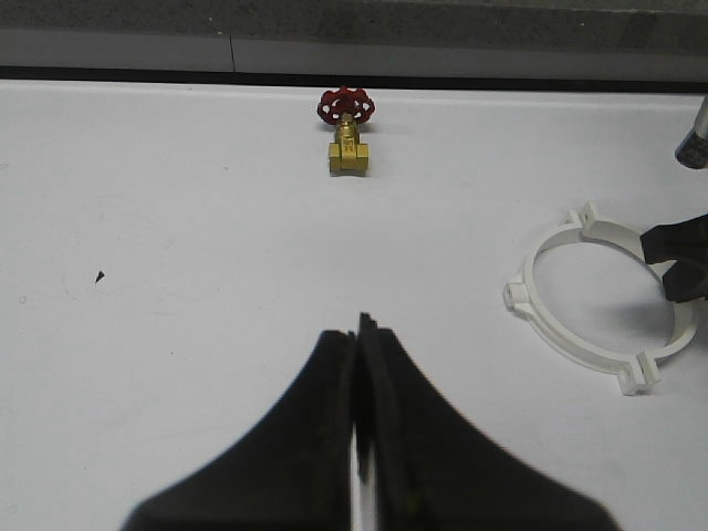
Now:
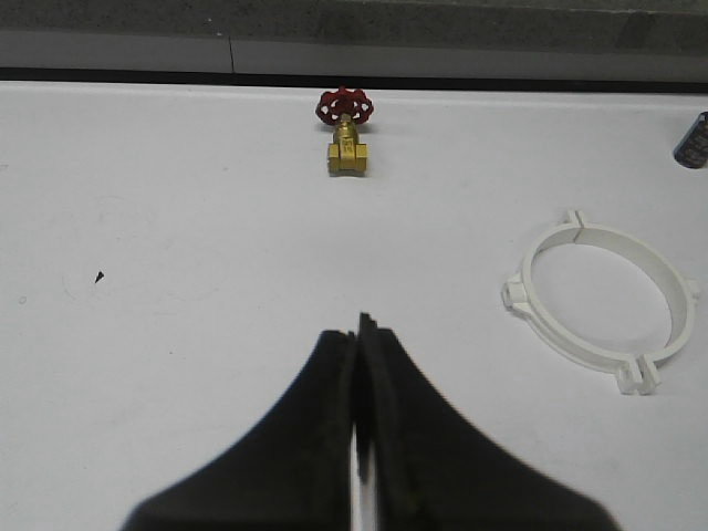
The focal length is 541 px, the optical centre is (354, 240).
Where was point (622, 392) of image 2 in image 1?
[624, 393]
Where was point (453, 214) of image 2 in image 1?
[454, 213]
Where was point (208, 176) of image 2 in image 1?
[209, 175]
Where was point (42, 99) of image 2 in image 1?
[43, 98]
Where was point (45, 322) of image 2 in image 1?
[46, 322]
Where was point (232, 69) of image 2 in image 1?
[233, 68]
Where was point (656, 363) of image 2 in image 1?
[657, 361]
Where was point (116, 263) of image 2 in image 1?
[117, 263]
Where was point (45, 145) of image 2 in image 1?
[46, 144]
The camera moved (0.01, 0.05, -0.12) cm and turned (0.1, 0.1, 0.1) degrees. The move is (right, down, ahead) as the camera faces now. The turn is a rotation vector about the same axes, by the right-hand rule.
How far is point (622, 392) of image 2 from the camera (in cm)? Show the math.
Same point in image 1: (624, 393)
Lens distortion: small
With the camera's turn undone = (624, 393) rotated by (-0.1, -0.1, -0.1) degrees = (623, 393)
Shift in x = 623 - 622 = 1 px, too small to triangulate
Estimated depth ~ 37.1 cm
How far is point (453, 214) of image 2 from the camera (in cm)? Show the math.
Same point in image 1: (454, 213)
Lens distortion: small
With the camera's turn undone = (454, 213) rotated by (-0.1, -0.1, -0.1) degrees = (453, 214)
Shift in x = 453 - 453 = 0 px, too small to triangulate
Estimated depth ~ 46.1 cm
